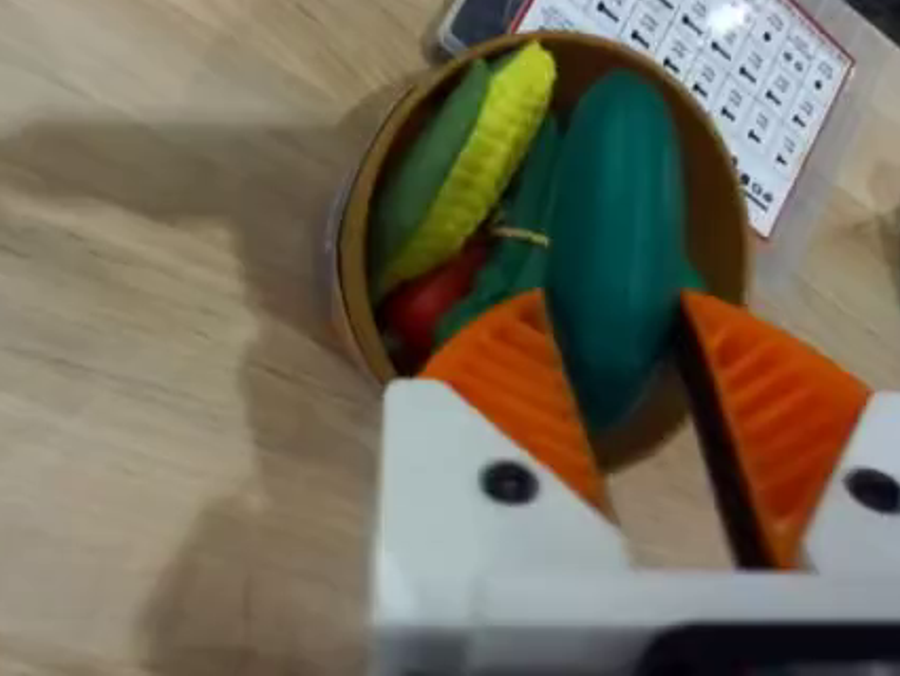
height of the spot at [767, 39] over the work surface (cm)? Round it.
Approximately 4 centimetres.

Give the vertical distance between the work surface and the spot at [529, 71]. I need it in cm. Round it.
Approximately 11 centimetres.

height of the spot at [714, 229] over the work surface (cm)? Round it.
Approximately 9 centimetres.

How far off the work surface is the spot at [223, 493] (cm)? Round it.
Approximately 0 centimetres.

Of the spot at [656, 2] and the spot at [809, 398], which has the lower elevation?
The spot at [656, 2].

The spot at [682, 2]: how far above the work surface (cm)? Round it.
Approximately 4 centimetres.

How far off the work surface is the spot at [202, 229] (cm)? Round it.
Approximately 0 centimetres.

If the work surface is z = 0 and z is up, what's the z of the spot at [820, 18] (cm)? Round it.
Approximately 3 centimetres.

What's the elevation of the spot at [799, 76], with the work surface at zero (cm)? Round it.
Approximately 4 centimetres.

